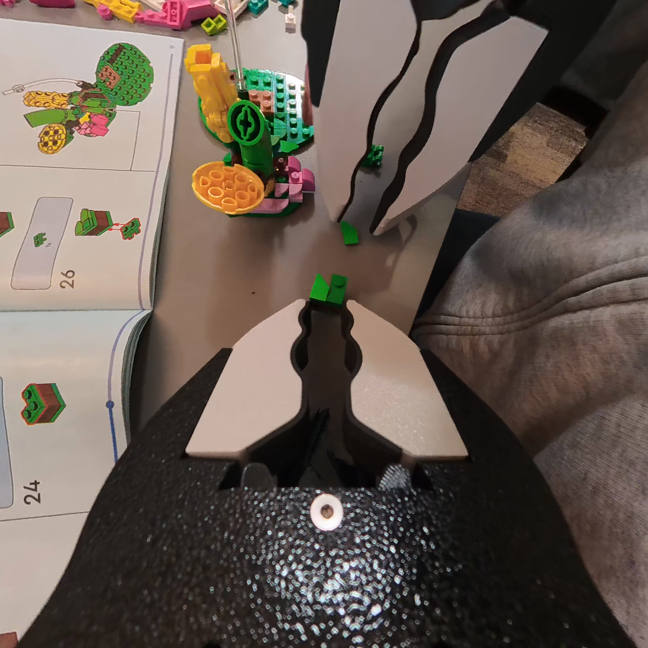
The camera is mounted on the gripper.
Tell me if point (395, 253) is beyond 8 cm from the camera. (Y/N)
Y
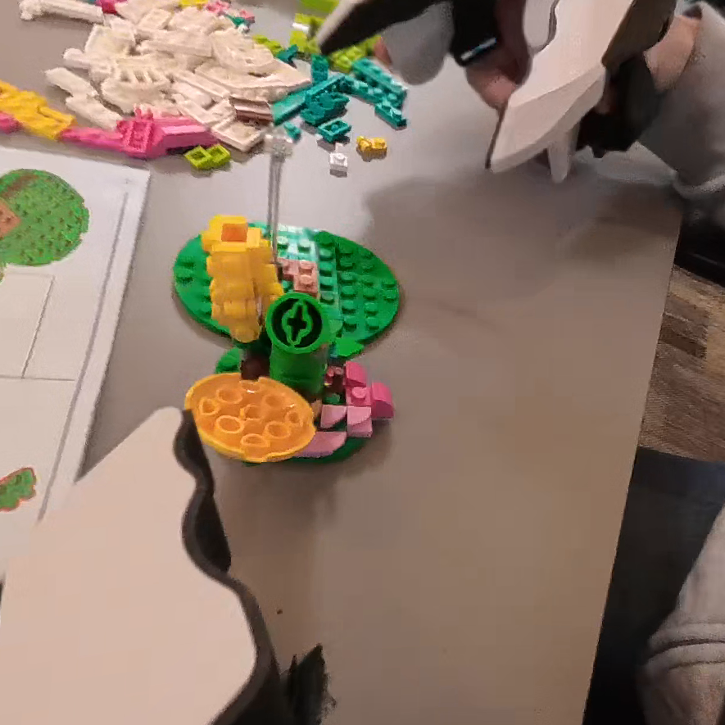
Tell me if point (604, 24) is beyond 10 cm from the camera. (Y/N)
Y
